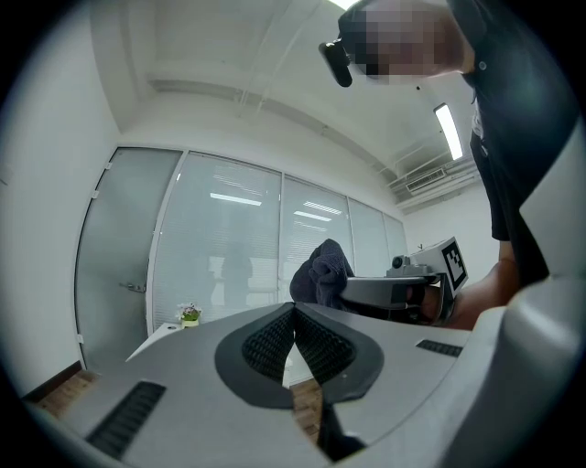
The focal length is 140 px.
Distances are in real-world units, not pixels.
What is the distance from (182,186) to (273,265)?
1104mm

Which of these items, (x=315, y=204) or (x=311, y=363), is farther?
(x=315, y=204)

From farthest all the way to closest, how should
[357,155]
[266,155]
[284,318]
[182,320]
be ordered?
[357,155] > [266,155] > [182,320] > [284,318]

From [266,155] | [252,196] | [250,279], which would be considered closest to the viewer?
[250,279]

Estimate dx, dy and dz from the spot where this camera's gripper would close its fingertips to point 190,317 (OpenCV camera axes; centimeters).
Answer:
(-72.7, 52.2, 64.4)

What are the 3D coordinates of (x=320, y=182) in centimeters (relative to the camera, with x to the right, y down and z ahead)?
(36.6, -72.0, 176.7)

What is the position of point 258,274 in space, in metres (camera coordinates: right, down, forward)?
(-0.306, 0.342, 1.169)

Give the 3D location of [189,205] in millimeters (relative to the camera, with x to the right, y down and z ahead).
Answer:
(-902, -266, 1014)

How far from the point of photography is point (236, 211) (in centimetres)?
120.1

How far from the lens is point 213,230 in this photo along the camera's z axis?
42.40 inches

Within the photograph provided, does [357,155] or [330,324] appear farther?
[357,155]

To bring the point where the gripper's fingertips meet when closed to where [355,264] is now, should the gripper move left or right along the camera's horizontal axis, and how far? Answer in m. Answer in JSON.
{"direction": "right", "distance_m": 0.818}

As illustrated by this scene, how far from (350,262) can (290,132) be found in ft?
6.596

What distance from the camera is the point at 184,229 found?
3.161 ft

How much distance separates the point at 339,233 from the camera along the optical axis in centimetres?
170.7

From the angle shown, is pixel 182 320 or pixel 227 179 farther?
pixel 227 179

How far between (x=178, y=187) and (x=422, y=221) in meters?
4.329

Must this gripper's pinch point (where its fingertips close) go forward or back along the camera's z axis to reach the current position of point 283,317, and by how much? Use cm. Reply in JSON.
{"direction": "back", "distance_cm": 2.4}

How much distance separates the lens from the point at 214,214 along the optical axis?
1106 mm

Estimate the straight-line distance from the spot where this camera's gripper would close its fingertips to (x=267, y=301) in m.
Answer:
1.188

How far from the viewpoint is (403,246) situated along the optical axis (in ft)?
8.559

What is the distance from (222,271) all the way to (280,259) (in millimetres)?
526

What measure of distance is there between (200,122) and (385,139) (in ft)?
9.140

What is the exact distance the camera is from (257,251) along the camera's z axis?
1.210 meters

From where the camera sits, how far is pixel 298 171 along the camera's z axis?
1.630m

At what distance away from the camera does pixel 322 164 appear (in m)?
1.884

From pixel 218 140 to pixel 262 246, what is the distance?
4.173ft
